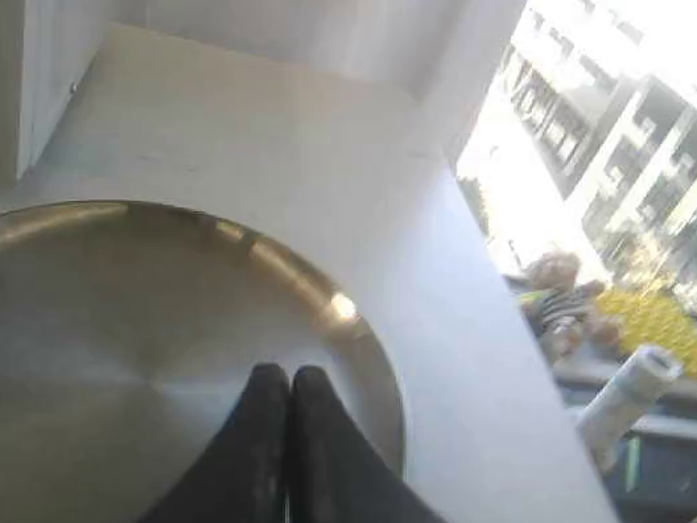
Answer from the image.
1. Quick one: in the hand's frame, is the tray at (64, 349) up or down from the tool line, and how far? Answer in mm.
Down 85mm.
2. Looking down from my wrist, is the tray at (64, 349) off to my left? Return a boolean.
True
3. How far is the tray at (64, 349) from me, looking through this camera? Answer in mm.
Around 315mm.
